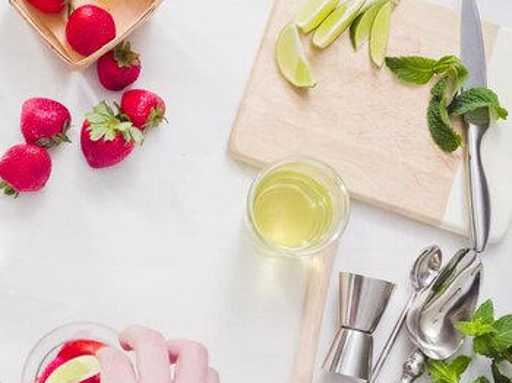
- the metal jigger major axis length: 0.07 metres
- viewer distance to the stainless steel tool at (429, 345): 1.06 metres
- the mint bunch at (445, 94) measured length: 0.09 metres
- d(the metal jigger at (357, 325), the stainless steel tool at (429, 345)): 0.05 metres
